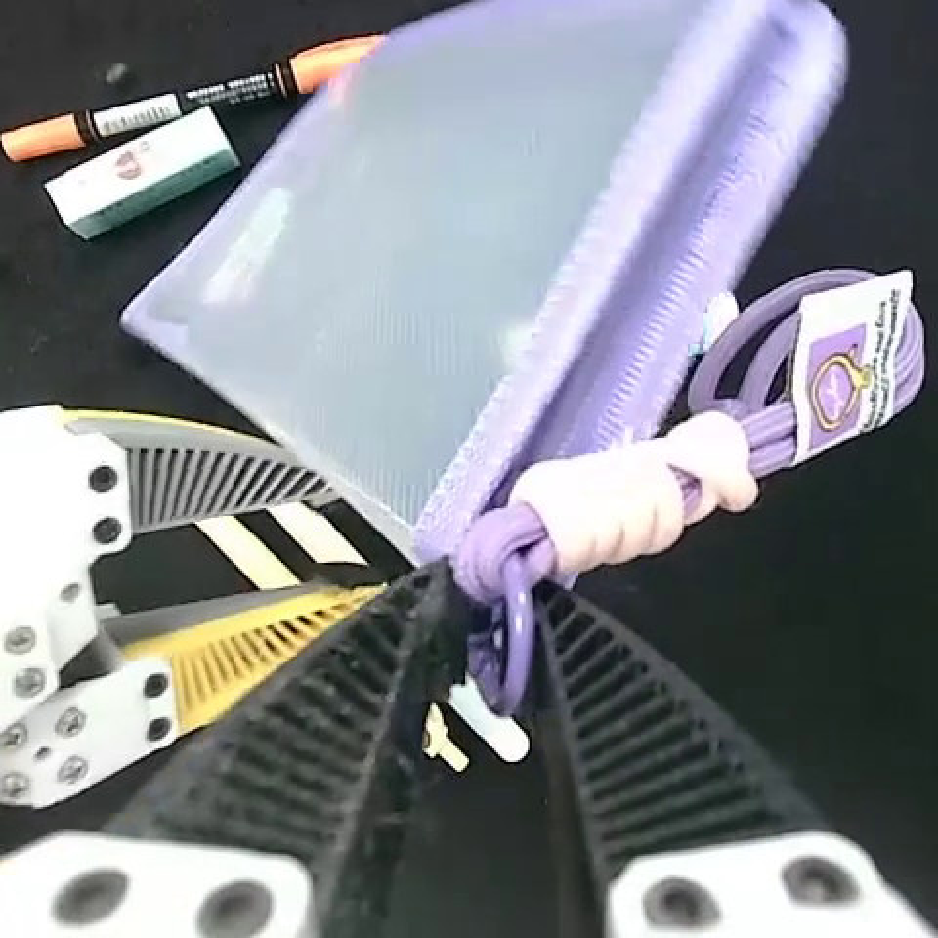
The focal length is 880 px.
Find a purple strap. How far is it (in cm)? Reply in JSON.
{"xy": [505, 555], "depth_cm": 12.3}
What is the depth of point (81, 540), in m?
0.157
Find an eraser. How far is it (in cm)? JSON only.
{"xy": [163, 165], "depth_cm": 29.6}
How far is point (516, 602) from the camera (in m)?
0.119
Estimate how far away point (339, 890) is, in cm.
7.6
